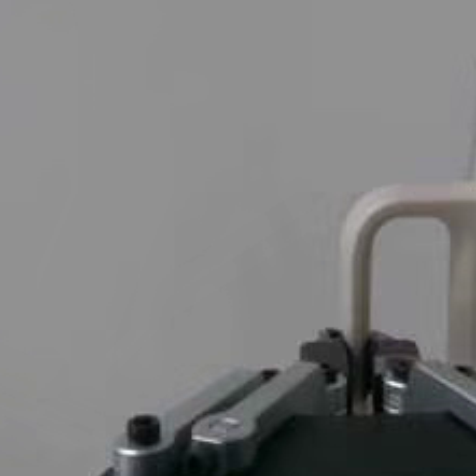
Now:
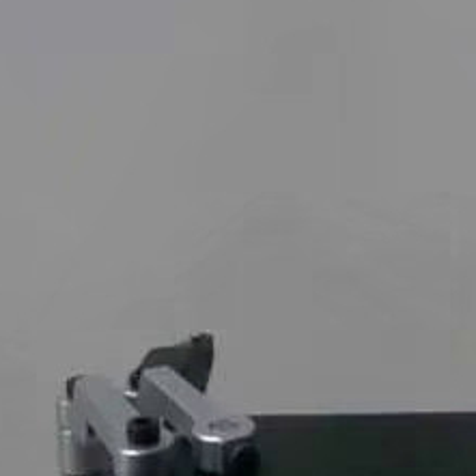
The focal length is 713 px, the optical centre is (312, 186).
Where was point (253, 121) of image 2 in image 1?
[199, 64]
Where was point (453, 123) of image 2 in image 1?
[417, 21]
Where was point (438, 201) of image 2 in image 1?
[416, 109]
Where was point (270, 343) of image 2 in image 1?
[268, 294]
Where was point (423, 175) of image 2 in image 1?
[395, 84]
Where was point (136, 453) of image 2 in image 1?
on the gripper
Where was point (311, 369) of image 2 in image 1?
[317, 312]
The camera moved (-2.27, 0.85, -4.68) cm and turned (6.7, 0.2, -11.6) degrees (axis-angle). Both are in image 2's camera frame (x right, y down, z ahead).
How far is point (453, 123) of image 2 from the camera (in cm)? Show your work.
In image 1: (417, 21)
Lens distortion: small
Without the rotation = (417, 21) rotated by (-6.7, -0.2, 11.6) degrees = (435, 130)
Disparity in x = 435 − 453 = -18 px
Pixels from centre = 435 − 312 = 123 px
Depth = (focal length × move right − pixels from centre × move ahead) ÷ disparity = (713 × (-2.27) − 123 × (-4.68)) ÷ (-18) = (-1618.51 − (-575.64)) ÷ (-18) = -1042.87 ÷ (-18) = 57.9 cm
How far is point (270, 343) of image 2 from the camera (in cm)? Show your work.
In image 1: (268, 294)
Lens distortion: small
Without the rotation = (268, 294) rotated by (-6.7, -0.2, 11.6) degrees = (235, 369)
Disparity in x = 235 − 270 = -35 px
Pixels from centre = 235 − 312 = -77 px
Depth = (focal length × move right − pixels from centre × move ahead) ÷ disparity = (713 × (-2.27) − (-77) × (-4.68)) ÷ (-35) = (-1618.51 − 360.36) ÷ (-35) = -1978.87 ÷ (-35) = 56.5 cm
